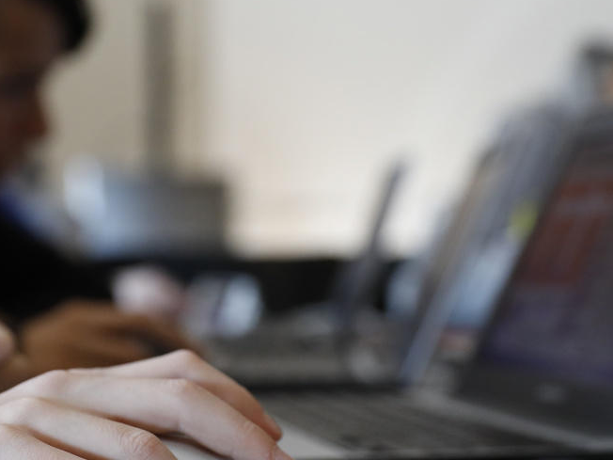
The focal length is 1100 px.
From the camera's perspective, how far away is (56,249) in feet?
7.29

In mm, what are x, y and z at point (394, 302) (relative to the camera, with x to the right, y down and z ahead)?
(191, 158, 2401)

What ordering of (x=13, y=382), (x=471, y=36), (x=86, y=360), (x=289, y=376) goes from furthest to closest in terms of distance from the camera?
(x=471, y=36) → (x=289, y=376) → (x=86, y=360) → (x=13, y=382)

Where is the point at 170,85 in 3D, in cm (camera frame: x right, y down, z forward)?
(-55, -59, 448)

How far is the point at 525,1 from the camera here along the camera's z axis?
4537mm

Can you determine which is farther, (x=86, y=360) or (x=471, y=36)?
(x=471, y=36)

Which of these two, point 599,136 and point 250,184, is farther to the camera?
point 250,184

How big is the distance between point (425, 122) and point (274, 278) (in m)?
1.98

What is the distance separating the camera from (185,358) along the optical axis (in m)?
0.45

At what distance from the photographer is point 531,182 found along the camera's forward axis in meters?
1.35

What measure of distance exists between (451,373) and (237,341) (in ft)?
1.25

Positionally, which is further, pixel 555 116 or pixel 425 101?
pixel 425 101

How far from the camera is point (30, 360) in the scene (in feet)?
1.93

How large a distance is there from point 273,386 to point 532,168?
51cm

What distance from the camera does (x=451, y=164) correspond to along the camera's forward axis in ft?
15.2

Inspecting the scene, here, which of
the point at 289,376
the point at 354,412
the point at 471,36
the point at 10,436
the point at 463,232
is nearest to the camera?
the point at 10,436

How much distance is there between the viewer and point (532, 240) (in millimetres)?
934

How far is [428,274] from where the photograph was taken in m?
1.49

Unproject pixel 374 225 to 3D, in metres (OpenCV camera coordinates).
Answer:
(0.12, -0.01, 1.88)

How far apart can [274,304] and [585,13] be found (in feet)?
7.58

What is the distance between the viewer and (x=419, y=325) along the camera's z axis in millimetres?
1312

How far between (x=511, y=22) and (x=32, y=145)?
10.6 ft

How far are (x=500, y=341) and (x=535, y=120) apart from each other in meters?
0.56
